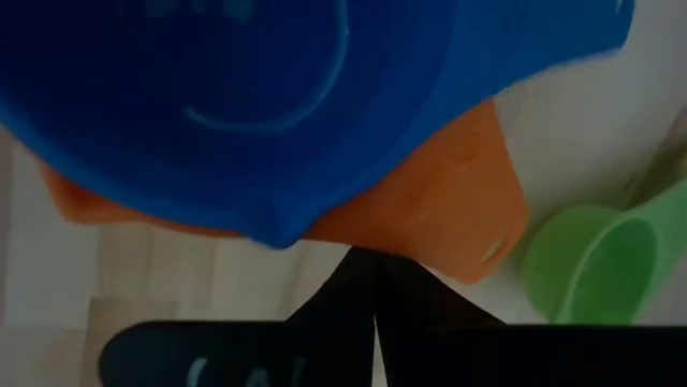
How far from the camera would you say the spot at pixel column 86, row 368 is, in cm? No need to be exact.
The depth of the spot at pixel column 86, row 368 is 12 cm.
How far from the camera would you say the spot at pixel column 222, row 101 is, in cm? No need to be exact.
The depth of the spot at pixel column 222, row 101 is 9 cm.
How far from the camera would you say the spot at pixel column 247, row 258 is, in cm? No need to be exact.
The depth of the spot at pixel column 247, row 258 is 13 cm.
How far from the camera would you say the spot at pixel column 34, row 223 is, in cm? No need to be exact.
The depth of the spot at pixel column 34, row 223 is 10 cm.
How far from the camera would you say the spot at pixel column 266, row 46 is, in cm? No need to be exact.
The depth of the spot at pixel column 266, row 46 is 9 cm.
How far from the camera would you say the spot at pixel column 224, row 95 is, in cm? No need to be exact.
The depth of the spot at pixel column 224, row 95 is 9 cm.
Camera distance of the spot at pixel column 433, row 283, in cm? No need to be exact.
The spot at pixel column 433, row 283 is at a depth of 7 cm.
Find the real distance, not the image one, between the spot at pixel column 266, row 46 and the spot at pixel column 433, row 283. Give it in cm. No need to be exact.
The actual distance between the spot at pixel column 266, row 46 and the spot at pixel column 433, row 283 is close to 7 cm.
